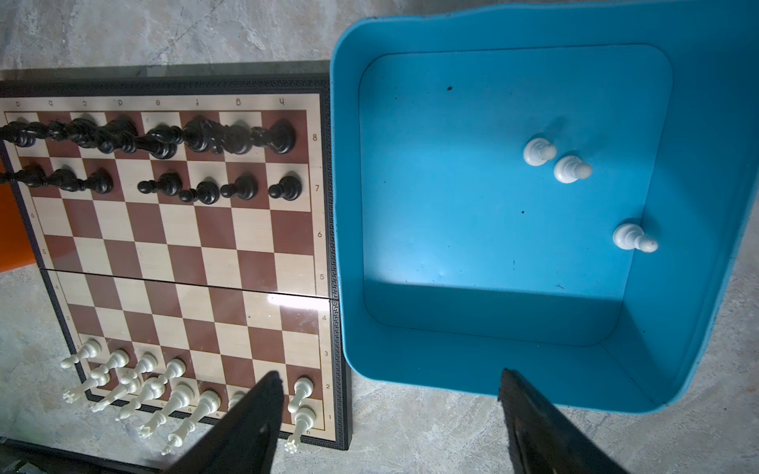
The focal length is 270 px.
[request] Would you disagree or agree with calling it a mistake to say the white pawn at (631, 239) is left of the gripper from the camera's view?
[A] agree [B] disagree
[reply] [A] agree
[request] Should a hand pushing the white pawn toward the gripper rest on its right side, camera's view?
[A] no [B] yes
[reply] [B] yes
